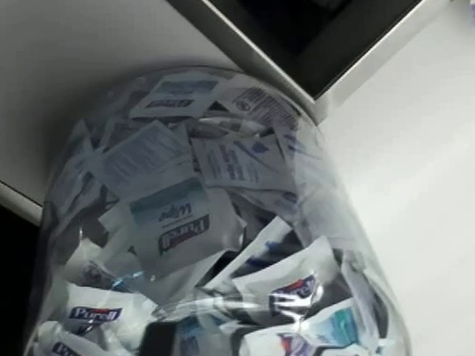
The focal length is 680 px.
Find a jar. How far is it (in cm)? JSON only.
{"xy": [205, 237], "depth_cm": 32.4}
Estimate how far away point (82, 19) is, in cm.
43.3
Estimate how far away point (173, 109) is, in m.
0.410
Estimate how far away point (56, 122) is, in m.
0.477
